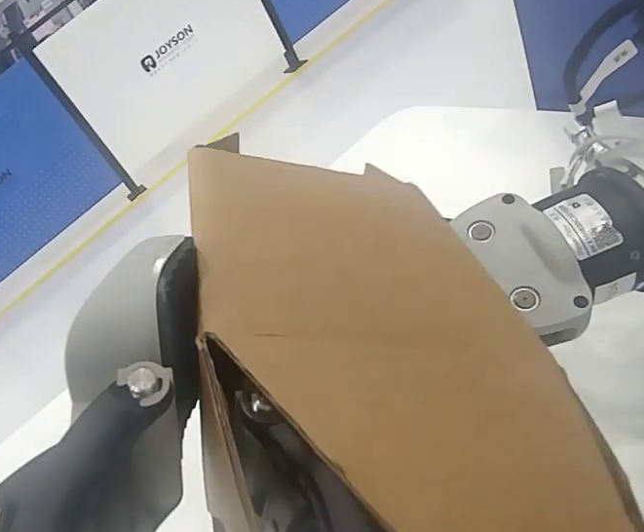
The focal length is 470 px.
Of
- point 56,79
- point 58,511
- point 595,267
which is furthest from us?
point 56,79

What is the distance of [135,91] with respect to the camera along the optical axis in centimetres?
290.7

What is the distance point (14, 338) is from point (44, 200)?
0.95 meters

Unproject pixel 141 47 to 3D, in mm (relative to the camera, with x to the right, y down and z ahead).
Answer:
(-1124, -1407, 2828)

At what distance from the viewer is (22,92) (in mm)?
2495

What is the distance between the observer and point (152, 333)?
9.9cm

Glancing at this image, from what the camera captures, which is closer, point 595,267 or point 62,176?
point 595,267

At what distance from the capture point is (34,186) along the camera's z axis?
107.40 inches

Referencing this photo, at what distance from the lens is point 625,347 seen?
37.6cm

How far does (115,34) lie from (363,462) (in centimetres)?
327.1

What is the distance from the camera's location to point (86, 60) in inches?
105.03

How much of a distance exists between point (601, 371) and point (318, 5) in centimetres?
351.2

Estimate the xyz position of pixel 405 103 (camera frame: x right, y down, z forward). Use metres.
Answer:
(0.383, -0.763, 2.368)

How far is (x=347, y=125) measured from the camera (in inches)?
97.56

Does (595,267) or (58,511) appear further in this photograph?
(595,267)

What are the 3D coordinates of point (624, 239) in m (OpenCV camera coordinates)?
(0.130, -0.011, 0.234)

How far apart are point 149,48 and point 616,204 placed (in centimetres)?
319.4

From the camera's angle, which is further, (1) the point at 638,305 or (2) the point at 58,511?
(1) the point at 638,305

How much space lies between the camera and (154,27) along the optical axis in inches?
111.23

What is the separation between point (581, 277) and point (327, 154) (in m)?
2.21

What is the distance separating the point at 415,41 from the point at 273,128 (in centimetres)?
91.4

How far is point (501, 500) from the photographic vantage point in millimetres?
74

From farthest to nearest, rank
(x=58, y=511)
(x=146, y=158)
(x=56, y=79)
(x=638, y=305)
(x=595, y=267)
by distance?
1. (x=146, y=158)
2. (x=56, y=79)
3. (x=638, y=305)
4. (x=595, y=267)
5. (x=58, y=511)
